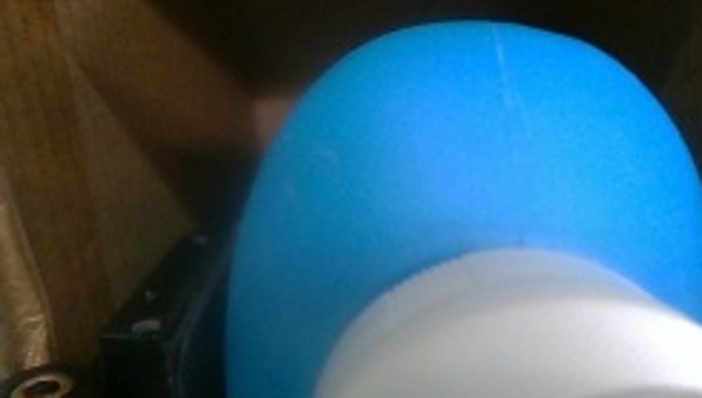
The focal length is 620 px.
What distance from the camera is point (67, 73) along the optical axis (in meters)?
0.086

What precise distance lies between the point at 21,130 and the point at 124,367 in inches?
1.18

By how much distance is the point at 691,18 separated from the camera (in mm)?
93

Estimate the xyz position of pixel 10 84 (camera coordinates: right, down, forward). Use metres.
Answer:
(-0.039, -0.013, 0.072)

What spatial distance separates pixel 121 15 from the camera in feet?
0.331

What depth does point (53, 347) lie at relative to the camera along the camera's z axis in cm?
6.9

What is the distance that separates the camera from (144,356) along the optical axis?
0.068m

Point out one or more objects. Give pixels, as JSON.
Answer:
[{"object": "blue bulb", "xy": [474, 236]}]

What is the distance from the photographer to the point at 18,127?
0.072 metres

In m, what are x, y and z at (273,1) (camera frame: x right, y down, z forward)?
(-0.026, -0.067, 0.215)

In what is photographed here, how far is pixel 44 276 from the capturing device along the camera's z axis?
0.069m

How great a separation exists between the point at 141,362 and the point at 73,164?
2.7 centimetres

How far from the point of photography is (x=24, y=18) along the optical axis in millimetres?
77
